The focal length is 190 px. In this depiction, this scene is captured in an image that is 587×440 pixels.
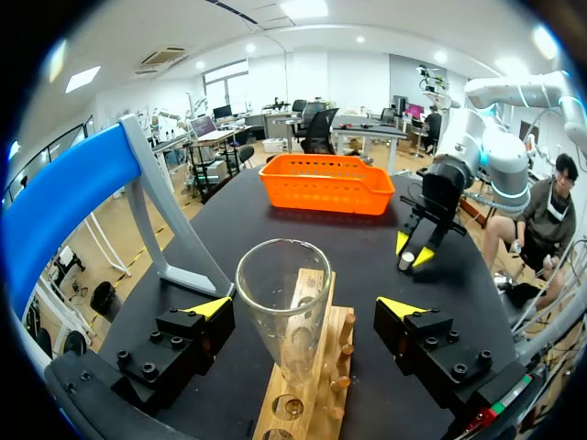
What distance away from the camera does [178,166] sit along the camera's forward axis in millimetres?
3578

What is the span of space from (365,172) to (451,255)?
304 millimetres

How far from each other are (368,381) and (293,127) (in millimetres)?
3062

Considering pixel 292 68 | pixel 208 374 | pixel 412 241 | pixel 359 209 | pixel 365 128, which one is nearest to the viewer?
pixel 208 374

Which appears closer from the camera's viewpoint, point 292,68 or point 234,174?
point 234,174

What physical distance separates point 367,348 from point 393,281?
118 millimetres

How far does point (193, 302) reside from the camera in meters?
0.252

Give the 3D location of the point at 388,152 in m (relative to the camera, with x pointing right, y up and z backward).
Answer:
(1.745, 1.579, -3.515)

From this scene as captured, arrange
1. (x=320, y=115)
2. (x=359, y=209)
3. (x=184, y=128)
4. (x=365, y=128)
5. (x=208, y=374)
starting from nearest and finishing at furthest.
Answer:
(x=208, y=374), (x=359, y=209), (x=320, y=115), (x=365, y=128), (x=184, y=128)

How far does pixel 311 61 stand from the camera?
138.44 inches

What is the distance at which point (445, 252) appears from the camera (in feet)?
1.021

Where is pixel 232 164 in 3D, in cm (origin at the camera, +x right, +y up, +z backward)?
(-101.2, 92.7, -254.6)

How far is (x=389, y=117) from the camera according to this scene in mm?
3722

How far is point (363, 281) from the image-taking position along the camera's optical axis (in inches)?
11.02

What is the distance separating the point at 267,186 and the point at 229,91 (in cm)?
585.0

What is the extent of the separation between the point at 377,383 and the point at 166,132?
371.4cm

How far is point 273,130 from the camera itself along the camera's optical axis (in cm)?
350.6

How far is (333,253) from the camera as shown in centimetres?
33.1

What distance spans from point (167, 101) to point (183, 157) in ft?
5.842

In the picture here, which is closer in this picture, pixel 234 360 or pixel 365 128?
pixel 234 360

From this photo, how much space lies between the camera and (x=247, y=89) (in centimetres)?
419.9

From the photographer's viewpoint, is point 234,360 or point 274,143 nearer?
point 234,360

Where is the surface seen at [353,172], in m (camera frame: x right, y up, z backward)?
(0.135, 0.152, -0.498)
